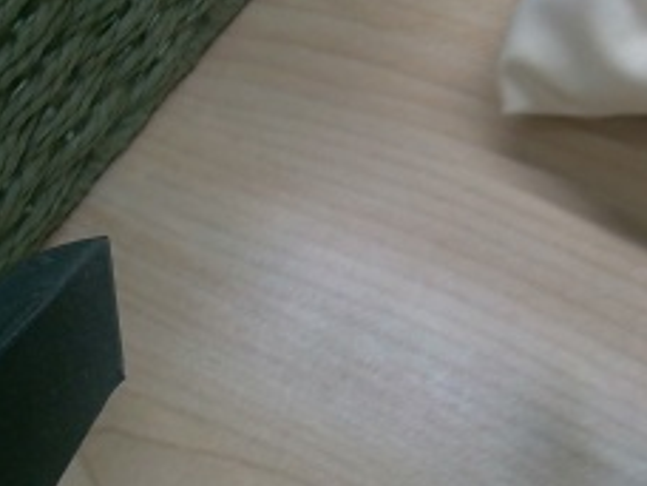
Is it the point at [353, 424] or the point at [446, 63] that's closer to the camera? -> point at [353, 424]
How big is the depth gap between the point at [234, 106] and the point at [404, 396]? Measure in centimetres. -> 3.5
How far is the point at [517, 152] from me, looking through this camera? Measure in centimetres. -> 15.5
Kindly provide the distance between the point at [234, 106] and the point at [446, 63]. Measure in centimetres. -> 6.0
